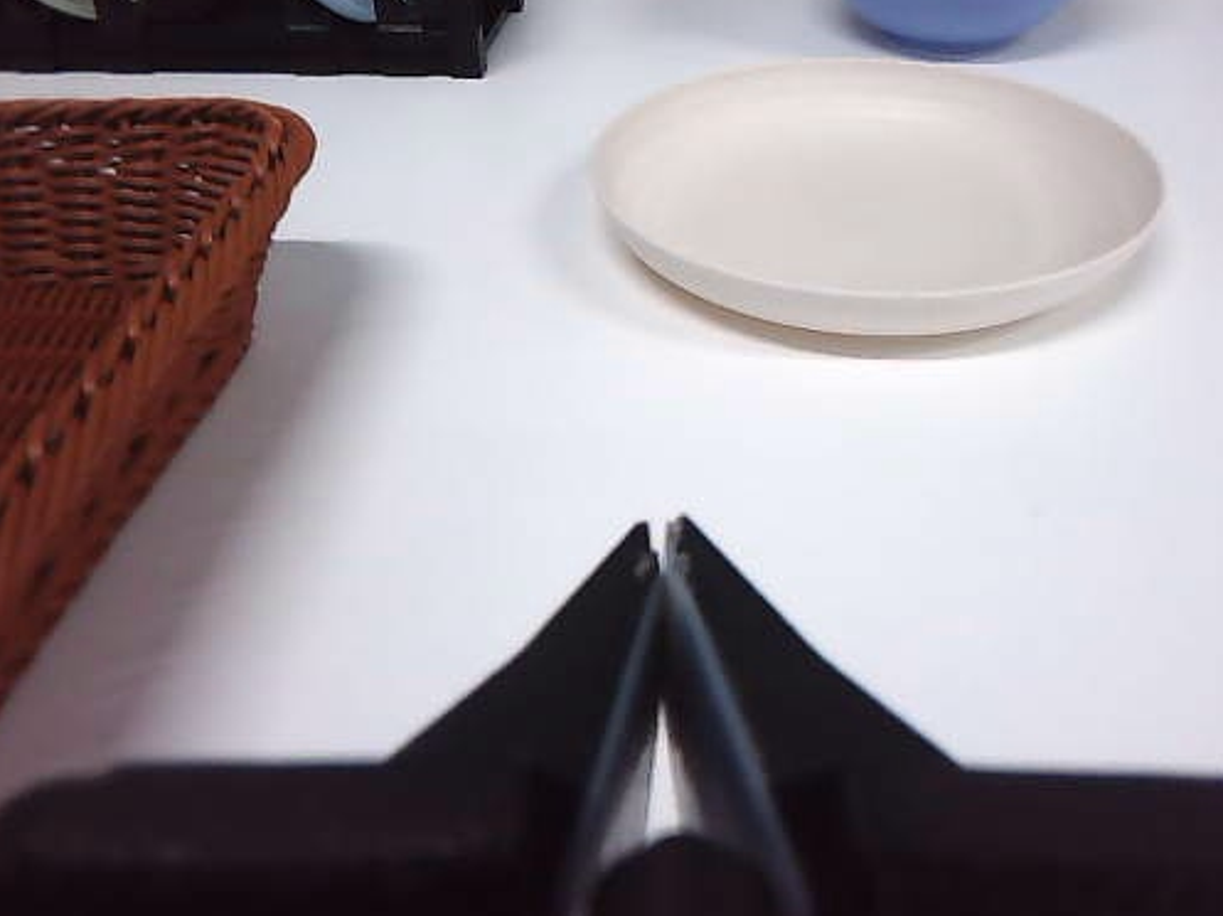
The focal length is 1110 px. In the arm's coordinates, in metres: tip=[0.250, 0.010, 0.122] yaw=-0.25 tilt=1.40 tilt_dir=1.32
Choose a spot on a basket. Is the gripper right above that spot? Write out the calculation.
Basket: pixel (28, 291)
Going straight down, the gripper lands: below the picture
Offset right in the picture ≈ -0.208 m
Offset up in the picture ≈ 0.221 m
Picture right, in the arm's axes = (cos(yaw), sin(yaw)) = (cos(-0.25), sin(-0.25)) = (0.969, -0.247)
Picture up, in the arm's axes = (-sin(yaw), cos(yaw)) = (0.247, 0.969)
Move = offset right * picture right + offset up * picture up = -0.208 * (0.969, -0.247) + 0.221 * (0.247, 0.969) = (-0.147, 0.266) m
Goal = tip + move = (0.250, 0.010) + (-0.147, 0.266) = (0.103, 0.276) m
Length of the move = sqrt((-0.147)^2 + 0.266^2) = 0.304 m
Lined up (within 0.02 m)? 0.304 >= 0.02, so no
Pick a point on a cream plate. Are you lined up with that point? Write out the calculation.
Cream plate: pixel (877, 193)
Going straight down, the gripper lands: below the picture
Offset right in the picture ≈ 0.082 m
Offset up in the picture ≈ 0.291 m
Picture right, in the arm's axes = (cos(yaw), sin(yaw)) = (cos(-0.25), sin(-0.25)) = (0.969, -0.247)
Picture up, in the arm's axes = (-sin(yaw), cos(yaw)) = (0.247, 0.969)
Move = offset right * picture right + offset up * picture up = 0.082 * (0.969, -0.247) + 0.291 * (0.247, 0.969) = (0.151, 0.262) m
Goal = tip + move = (0.250, 0.010) + (0.151, 0.262) = (0.401, 0.272) m
Length of the move = sqrt(0.151^2 + 0.262^2) = 0.302 m
Lined up (within 0.02 m)? 0.302 >= 0.02, so no
